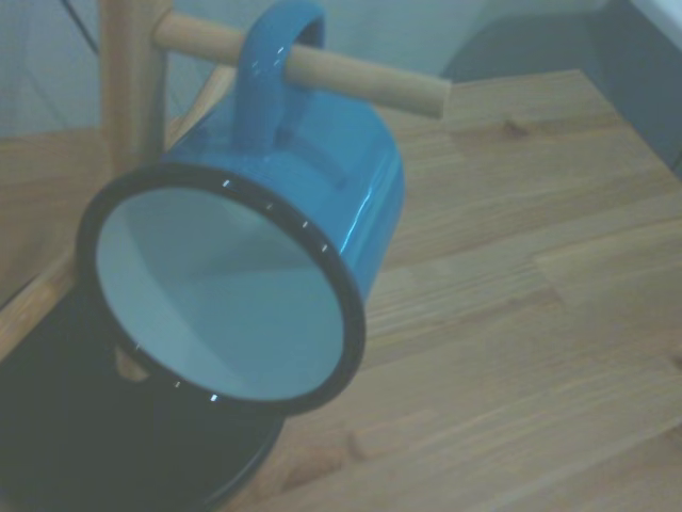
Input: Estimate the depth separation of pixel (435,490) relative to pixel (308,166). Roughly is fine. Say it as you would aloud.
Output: sixteen centimetres
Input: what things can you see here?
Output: there's a blue mug, a wooden stand with pegs, a round black base or plate, and a wooden tabletop.
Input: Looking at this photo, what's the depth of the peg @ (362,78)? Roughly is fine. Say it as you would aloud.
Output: sixteen centimetres
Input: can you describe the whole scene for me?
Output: a shiny blue mug with a pale inside and a dark rim hangs tilted on a wooden peg, with its opening facing the camera. below it is something flat, black and rounded, sitting on a light wooden surface with visible grain. the background is a plain pale grey-blue.
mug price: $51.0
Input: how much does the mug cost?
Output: the mug costs $51.0.
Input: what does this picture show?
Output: a blue mug with a dark rim hangs by its handle from a wooden peg above a wooden tabletop.
